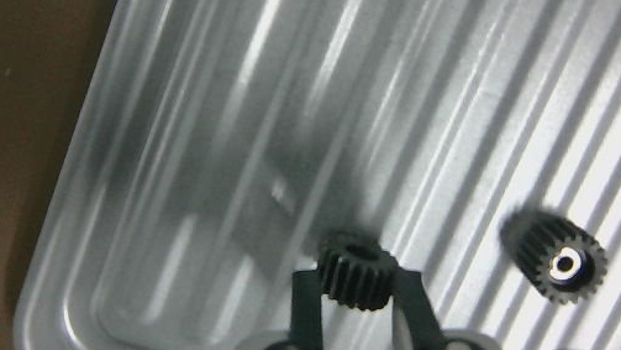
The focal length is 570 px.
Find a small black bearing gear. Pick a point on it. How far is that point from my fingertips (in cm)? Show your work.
Where the fingertips would meet: pixel (355, 307), depth ≈ 16.0 cm
Small black bearing gear: pixel (356, 270), depth ≈ 14.7 cm
Forward = object depth - fingertip depth = 14.7 - 16.0 = -1.3 cm
Right of the fingertips ≈ -0.1 cm
Down from the fingertips ≈ -1.4 cm
Straight-line distance = sqrt(forward^2 + right^2 + down^2) = sqrt((-1.3)^2 + (-0.1)^2 + (-1.4)^2) = 1.9 cm
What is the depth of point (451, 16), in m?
0.154
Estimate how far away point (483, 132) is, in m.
0.160
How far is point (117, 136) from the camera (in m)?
0.152
